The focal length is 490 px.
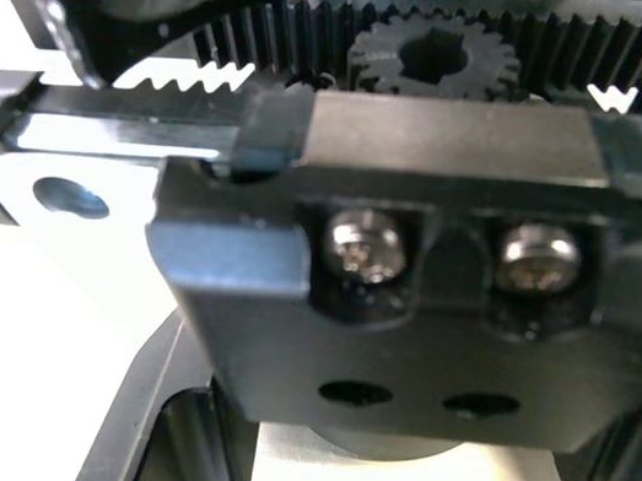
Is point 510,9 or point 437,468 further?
point 437,468

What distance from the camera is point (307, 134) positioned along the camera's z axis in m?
0.039

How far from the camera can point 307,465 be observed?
79 mm

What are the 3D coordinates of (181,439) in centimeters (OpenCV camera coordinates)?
(-1.9, 2.6, 6.6)

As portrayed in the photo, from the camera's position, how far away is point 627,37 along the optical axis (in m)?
0.052

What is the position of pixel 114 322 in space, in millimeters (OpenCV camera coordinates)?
(-41, 16, 99)

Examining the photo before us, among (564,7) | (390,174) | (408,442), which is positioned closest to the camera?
(390,174)

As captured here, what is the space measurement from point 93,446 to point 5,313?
0.059 meters

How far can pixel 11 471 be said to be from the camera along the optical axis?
0.272 ft

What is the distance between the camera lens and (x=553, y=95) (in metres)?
0.061

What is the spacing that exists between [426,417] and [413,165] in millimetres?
30

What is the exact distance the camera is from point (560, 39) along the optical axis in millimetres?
58

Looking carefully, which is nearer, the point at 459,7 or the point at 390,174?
the point at 390,174

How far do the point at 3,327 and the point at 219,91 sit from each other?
0.258 ft

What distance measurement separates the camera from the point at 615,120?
40 millimetres

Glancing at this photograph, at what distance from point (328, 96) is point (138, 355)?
0.052 meters

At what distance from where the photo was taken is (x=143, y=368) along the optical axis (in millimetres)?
69

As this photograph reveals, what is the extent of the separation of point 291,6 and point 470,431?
0.168 feet

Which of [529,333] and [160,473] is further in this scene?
[160,473]

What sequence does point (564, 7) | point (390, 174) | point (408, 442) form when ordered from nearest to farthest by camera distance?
point (390, 174) → point (564, 7) → point (408, 442)

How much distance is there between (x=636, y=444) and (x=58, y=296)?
10.8 centimetres

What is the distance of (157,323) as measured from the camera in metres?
0.097

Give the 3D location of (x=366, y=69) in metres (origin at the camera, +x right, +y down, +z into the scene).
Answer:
(0.005, -0.020, 0.057)
